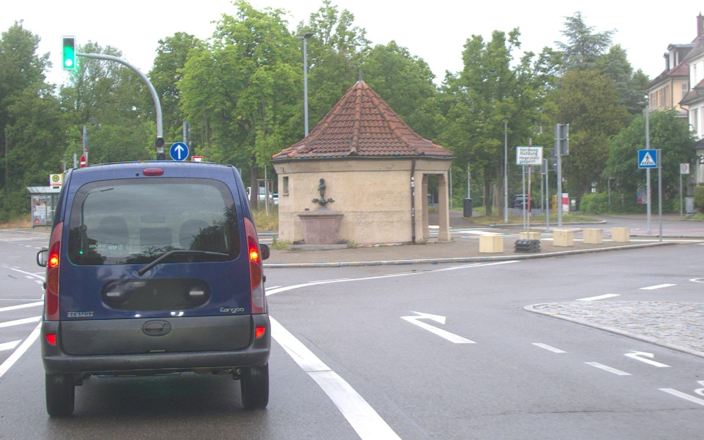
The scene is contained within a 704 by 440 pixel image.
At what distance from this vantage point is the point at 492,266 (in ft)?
104

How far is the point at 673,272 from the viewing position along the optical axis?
29936 mm

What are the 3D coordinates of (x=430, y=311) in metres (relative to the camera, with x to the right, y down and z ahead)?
(1.17, 1.36, 20.31)

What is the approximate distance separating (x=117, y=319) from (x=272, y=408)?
50.8 inches

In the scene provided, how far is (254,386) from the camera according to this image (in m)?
9.54

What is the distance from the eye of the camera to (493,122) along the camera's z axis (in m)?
63.1

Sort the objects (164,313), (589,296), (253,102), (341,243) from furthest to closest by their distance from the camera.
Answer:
(253,102)
(341,243)
(589,296)
(164,313)

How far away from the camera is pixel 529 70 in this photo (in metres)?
64.8

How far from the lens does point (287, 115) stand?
71917 mm

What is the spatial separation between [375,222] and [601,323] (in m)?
21.0

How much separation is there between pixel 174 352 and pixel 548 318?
1054 centimetres

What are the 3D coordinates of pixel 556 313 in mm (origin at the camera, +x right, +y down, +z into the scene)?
(2916, 1334, 19453)

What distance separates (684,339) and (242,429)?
815 cm

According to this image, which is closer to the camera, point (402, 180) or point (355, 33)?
point (402, 180)

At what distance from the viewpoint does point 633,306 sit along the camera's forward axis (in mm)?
21108

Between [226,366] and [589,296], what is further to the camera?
[589,296]

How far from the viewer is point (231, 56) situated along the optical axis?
70.4 metres

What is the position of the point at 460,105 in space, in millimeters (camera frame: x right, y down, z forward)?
(5625, -5868, 70535)

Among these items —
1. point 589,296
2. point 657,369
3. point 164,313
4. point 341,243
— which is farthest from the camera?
point 341,243

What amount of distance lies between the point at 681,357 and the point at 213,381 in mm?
6416

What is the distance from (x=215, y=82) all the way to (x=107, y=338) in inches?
2501

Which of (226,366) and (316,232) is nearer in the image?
(226,366)

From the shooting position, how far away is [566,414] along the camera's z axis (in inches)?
393
